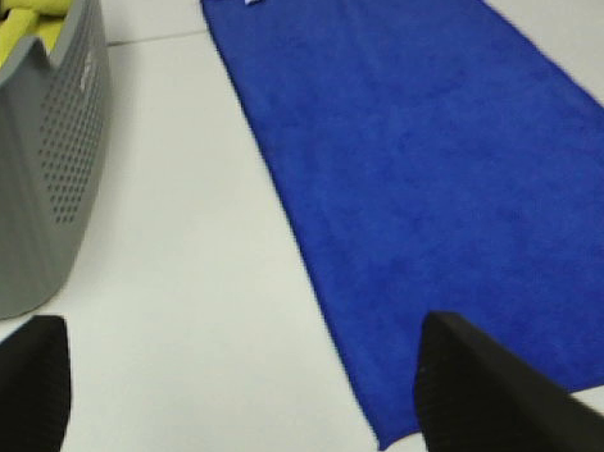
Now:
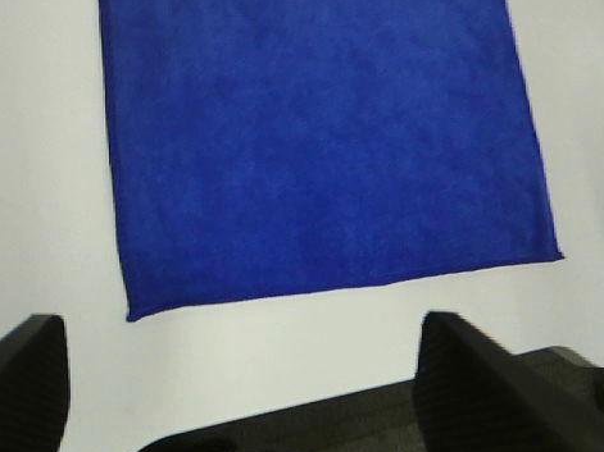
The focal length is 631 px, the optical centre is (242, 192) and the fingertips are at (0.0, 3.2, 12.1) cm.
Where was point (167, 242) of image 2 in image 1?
[392, 384]
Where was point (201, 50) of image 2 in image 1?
[374, 246]
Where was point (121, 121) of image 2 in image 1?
[330, 307]
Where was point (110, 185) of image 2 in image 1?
[337, 354]
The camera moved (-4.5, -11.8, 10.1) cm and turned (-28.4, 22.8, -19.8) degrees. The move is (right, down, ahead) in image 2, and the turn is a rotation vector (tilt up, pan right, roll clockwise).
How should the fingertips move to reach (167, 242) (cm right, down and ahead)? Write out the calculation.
Same point in image 1: (392, 384)
Lens distortion: small
With the camera's turn undone = (392, 384) rotated by (28.4, -22.8, 19.8) degrees = (119, 60)
Shift in y = 60 − 242 = -182 px
Pixels from centre = 60 − 192 = -132 px
Depth = (focal length × move down − pixels from centre × move ahead) ÷ shift = (631 × (-11.8) − (-132) × 10.1) ÷ (-182) = (-7445.8 − (-1333.2)) ÷ (-182) = -6112.6 ÷ (-182) = 33.6 cm
Right of the camera = (x − centre x) × depth ÷ focal length = (167 − 242) × 33.6 ÷ 631 = -4.0 cm
Down from the camera = (y − centre y) × depth ÷ focal length = (242 − 192) × 33.6 ÷ 631 = 2.7 cm
Offset = (right, down, depth) − fingertips = (-4.0, 2.7, 33.6) − (0.0, 3.2, 12.1) = (-4.0, -0.5, 21.5) cm
Between the fingers? no
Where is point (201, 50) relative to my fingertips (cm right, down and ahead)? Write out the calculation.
Same point in image 1: (374, 246)
Lens distortion: small
With the camera's turn undone = (374, 246) rotated by (28.4, -22.8, 19.8) degrees = (150, -80)
Shift in y = -80 − 50 = -130 px
Pixels from centre = -80 − 192 = -272 px
Depth = (focal length × move down − pixels from centre × move ahead) ÷ shift = (631 × (-11.8) − (-272) × 10.1) ÷ (-130) = (-7445.8 − (-2747.2)) ÷ (-130) = -4698.6 ÷ (-130) = 36.1 cm
Right of the camera = (x − centre x) × depth ÷ focal length = (201 − 242) × 36.1 ÷ 631 = -2.3 cm
Down from the camera = (y − centre y) × depth ÷ focal length = (50 − 192) × 36.1 ÷ 631 = -8.1 cm
Offset = (right, down, depth) − fingertips = (-2.3, -8.1, 36.1) − (0.0, 3.2, 12.1) = (-2.3, -11.3, 24.0) cm
Between the fingers? no
